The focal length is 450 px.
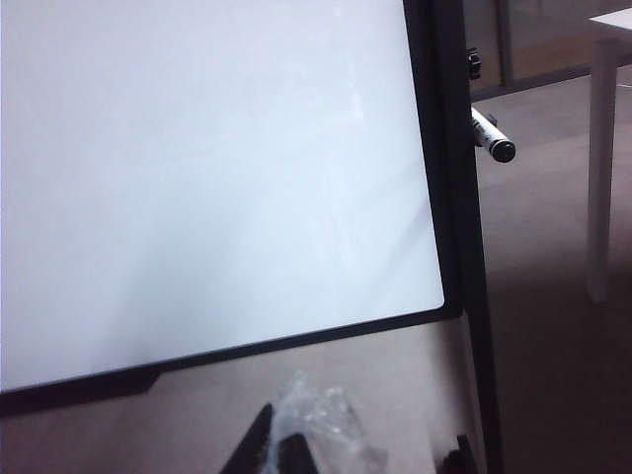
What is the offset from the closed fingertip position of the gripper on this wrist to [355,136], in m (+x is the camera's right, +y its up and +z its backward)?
(0.036, 0.117, -0.267)

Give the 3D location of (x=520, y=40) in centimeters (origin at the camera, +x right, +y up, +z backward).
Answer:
(118.7, 115.9, -268.8)

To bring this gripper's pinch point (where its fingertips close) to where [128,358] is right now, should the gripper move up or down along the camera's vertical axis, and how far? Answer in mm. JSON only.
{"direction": "down", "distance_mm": 93}

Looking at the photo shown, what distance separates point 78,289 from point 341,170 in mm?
279

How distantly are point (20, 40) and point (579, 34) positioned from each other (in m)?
3.111

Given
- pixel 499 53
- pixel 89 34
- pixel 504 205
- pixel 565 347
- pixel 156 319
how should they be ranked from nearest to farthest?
pixel 89 34, pixel 156 319, pixel 565 347, pixel 504 205, pixel 499 53

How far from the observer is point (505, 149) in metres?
0.332

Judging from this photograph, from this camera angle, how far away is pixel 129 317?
1.481ft

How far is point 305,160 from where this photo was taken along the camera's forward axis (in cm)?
37.3

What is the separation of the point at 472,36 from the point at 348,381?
226.1 cm

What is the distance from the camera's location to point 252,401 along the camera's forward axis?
134.2 cm

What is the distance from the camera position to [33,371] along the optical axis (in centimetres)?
48.6

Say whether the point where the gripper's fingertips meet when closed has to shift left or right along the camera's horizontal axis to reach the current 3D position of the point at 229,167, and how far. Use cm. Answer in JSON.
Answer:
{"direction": "left", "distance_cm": 6.8}

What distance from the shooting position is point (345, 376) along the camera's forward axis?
133.0 centimetres

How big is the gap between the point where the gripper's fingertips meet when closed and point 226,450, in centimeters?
126.6

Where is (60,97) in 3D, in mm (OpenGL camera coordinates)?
(-200, 106, -346)

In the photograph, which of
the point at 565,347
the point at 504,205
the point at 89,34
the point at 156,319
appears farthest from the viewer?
the point at 504,205

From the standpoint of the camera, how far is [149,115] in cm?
35.4

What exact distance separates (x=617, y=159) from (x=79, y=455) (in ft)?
7.573

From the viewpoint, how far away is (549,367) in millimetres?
1179

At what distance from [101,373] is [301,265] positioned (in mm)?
257

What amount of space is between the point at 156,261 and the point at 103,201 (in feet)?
0.230

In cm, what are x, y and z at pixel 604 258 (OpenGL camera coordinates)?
(79.9, -6.4, -127.4)

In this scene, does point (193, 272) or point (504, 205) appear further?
point (504, 205)

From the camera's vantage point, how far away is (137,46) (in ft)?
1.079

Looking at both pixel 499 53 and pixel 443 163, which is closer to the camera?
pixel 443 163

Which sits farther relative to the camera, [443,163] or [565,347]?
[565,347]
